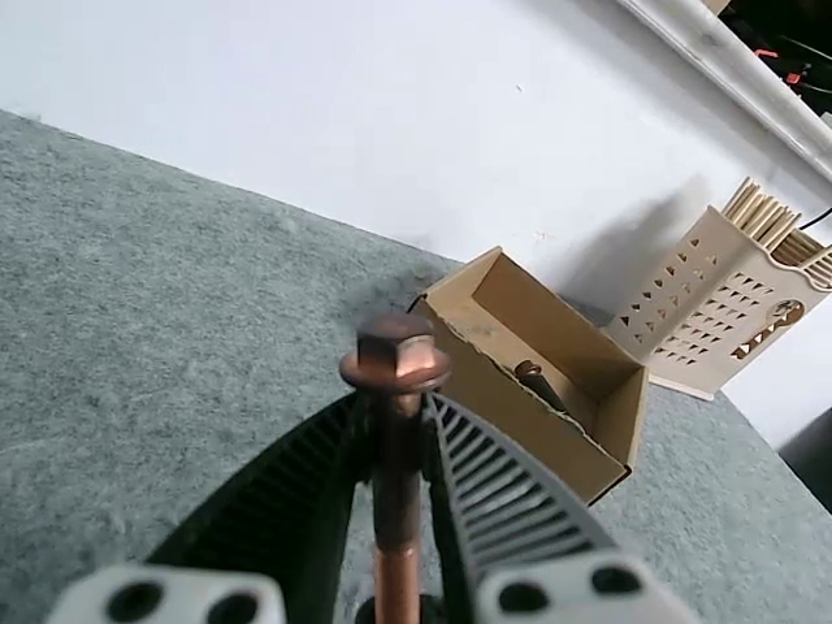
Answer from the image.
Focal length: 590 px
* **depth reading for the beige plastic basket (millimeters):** 503
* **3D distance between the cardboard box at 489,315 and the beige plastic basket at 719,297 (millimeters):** 202
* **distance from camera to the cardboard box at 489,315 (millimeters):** 476
